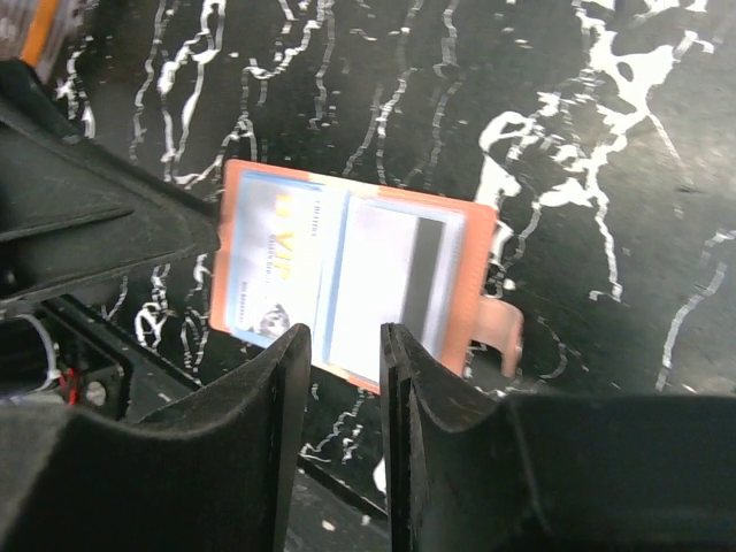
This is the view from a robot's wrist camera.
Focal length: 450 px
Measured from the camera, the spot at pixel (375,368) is 0.228 m away.
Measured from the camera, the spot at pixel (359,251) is 0.224 m away.
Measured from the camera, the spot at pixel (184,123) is 0.282 m away.
